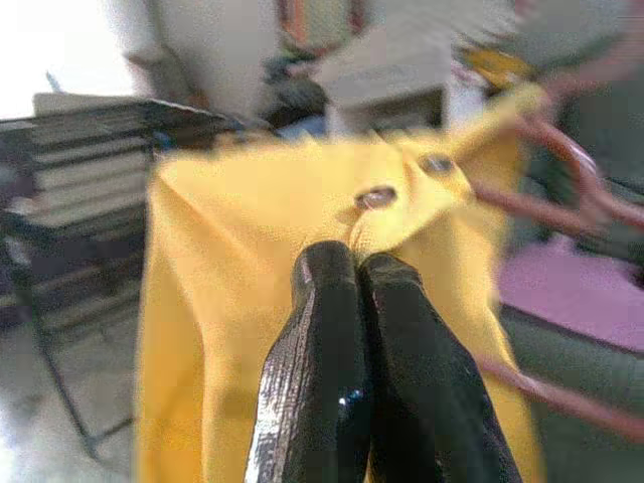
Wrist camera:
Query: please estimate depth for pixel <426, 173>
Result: 4.7 in.
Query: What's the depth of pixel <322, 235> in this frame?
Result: 4.1 in.
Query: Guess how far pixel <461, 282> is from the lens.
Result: 4.5 in.
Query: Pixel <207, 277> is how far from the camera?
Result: 4.4 in.
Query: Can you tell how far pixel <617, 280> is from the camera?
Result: 34.9 in.
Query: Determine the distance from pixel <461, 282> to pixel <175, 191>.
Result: 3.4 in.
